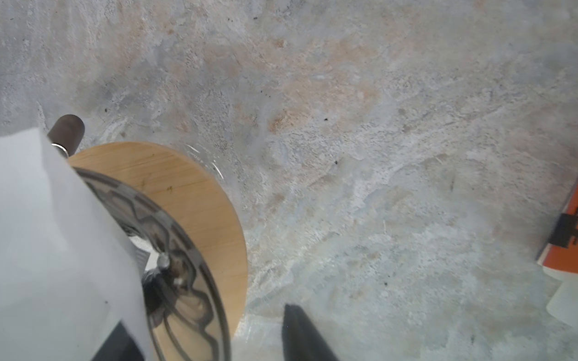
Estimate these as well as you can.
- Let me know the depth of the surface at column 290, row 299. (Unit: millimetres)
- About 286 millimetres
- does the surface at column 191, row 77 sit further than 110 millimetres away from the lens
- Yep
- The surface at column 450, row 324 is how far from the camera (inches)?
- About 12.0 inches
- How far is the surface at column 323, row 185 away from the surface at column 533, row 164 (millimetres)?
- About 158 millimetres
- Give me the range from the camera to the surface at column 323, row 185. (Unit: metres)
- About 0.275 metres
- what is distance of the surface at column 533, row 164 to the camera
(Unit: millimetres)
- About 292 millimetres
